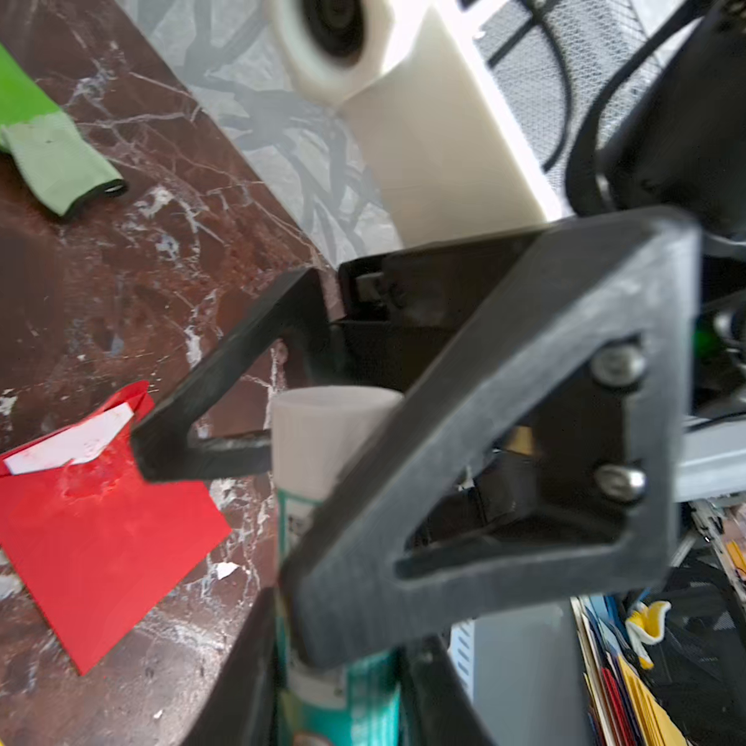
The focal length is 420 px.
**If the hand keeps moving straight where it points, how far until the fingertips are level with the red envelope?
[A] 69 mm
[B] 109 mm**
B

**Should you shift left or right to be lined up with the red envelope?
[A] left
[B] right**
A

